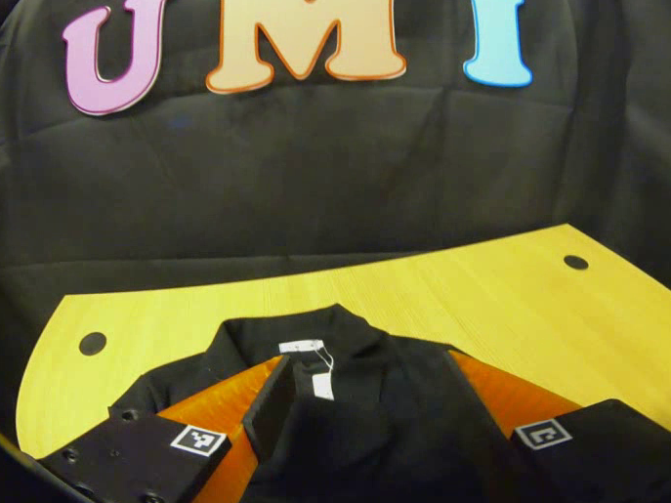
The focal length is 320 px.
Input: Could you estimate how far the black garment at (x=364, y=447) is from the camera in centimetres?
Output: 21.7 cm
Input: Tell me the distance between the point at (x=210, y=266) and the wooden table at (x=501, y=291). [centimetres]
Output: 53.9 cm
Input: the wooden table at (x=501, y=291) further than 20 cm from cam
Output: Yes
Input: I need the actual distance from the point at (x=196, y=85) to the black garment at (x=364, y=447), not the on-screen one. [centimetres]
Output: 59.0 cm
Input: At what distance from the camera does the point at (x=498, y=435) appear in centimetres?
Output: 6.9 cm
